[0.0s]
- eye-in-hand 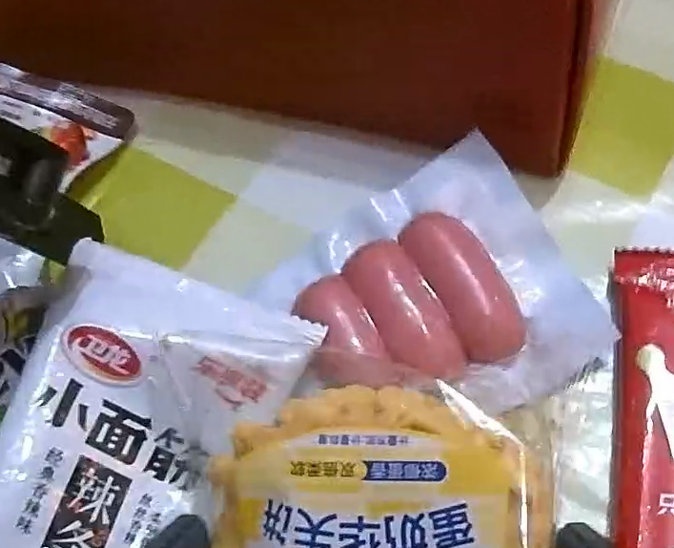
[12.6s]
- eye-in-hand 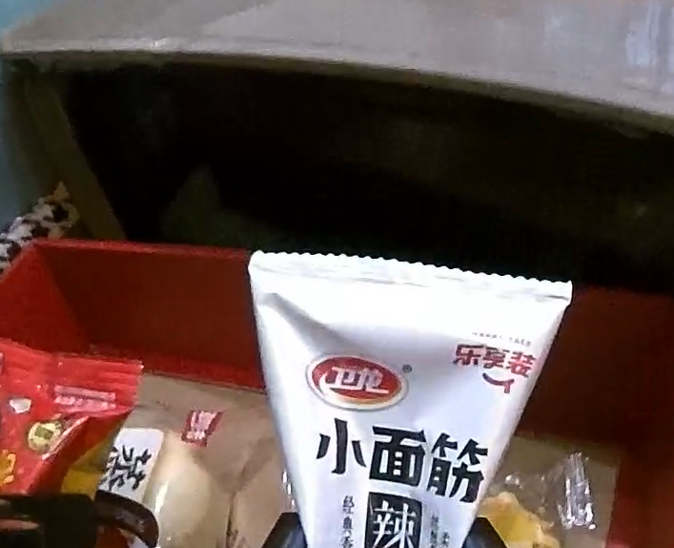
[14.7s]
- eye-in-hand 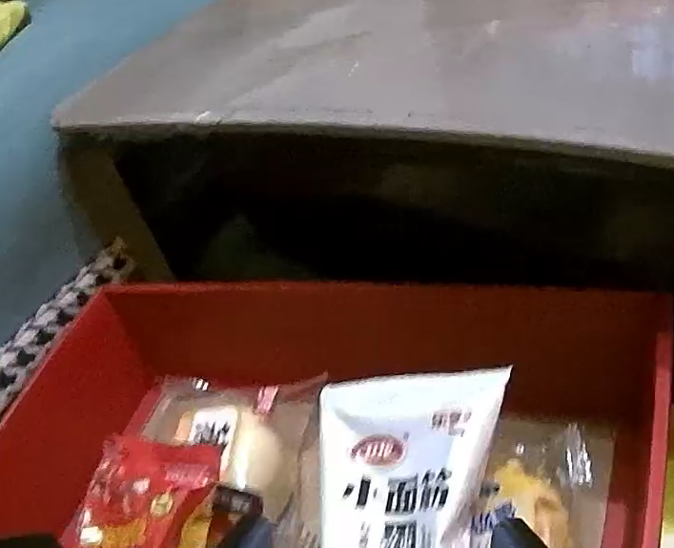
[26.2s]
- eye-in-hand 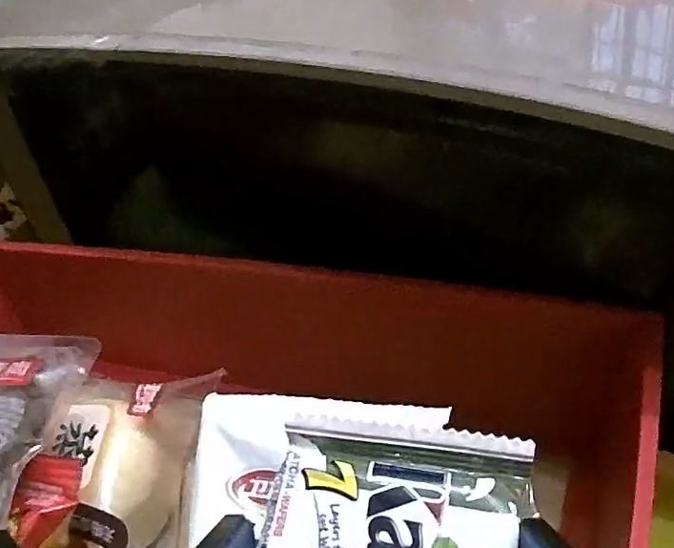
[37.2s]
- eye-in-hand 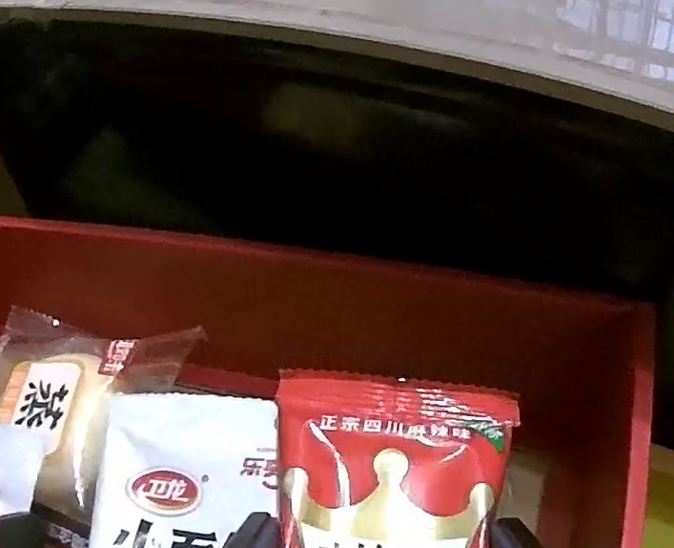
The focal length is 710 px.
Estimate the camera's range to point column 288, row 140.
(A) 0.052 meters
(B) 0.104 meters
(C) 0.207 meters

(C) 0.207 meters

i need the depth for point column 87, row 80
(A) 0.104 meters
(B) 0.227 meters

(B) 0.227 meters

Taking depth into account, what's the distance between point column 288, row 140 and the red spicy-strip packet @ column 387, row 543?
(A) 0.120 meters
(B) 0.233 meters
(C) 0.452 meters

(A) 0.120 meters

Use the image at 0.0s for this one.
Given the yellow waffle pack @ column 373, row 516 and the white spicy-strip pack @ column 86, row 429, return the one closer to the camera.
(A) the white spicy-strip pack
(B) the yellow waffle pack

(B) the yellow waffle pack

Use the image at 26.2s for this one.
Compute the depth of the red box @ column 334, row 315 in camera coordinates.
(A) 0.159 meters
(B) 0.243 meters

(B) 0.243 meters

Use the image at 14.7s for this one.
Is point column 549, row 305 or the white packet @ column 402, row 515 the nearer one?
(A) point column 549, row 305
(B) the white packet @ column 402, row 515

(B) the white packet @ column 402, row 515

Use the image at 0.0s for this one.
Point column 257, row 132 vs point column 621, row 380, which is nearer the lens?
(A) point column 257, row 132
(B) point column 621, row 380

(B) point column 621, row 380

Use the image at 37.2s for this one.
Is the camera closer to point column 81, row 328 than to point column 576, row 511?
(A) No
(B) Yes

(A) No

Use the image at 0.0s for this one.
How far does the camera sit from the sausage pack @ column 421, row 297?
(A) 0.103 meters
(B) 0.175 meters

(B) 0.175 meters

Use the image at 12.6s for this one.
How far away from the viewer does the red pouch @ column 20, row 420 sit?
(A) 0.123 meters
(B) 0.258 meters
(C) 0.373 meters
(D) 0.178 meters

(D) 0.178 meters

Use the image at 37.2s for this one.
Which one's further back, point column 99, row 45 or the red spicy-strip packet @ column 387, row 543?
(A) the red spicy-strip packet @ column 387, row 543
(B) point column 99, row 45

(B) point column 99, row 45

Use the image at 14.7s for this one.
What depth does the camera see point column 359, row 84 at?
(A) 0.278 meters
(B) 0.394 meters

(A) 0.278 meters

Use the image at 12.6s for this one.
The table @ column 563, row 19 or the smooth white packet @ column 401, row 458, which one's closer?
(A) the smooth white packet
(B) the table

(A) the smooth white packet

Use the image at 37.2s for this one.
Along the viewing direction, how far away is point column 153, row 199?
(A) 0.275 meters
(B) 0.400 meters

(A) 0.275 meters

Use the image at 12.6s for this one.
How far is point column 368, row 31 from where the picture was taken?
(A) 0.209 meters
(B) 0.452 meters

(A) 0.209 meters

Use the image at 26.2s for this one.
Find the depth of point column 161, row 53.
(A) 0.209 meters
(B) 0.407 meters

(A) 0.209 meters

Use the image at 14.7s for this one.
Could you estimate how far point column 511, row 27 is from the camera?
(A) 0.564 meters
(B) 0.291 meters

(B) 0.291 meters

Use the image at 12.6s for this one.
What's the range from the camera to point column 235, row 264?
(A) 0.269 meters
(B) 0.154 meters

(A) 0.269 meters

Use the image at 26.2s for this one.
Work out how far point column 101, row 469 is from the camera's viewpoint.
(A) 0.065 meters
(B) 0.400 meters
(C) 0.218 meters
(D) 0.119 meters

(C) 0.218 meters

